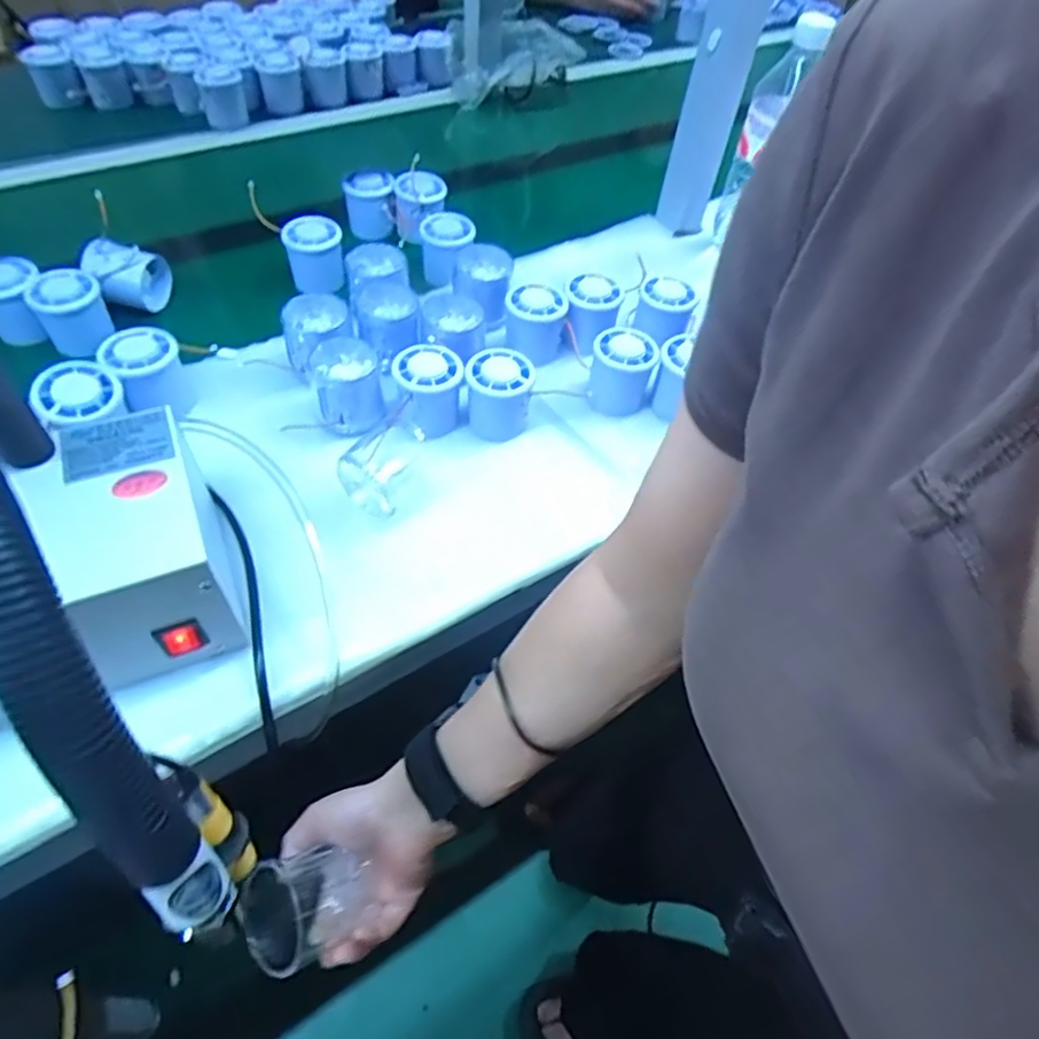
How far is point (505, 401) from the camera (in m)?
0.533
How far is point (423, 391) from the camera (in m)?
0.529
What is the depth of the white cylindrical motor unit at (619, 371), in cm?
59.2
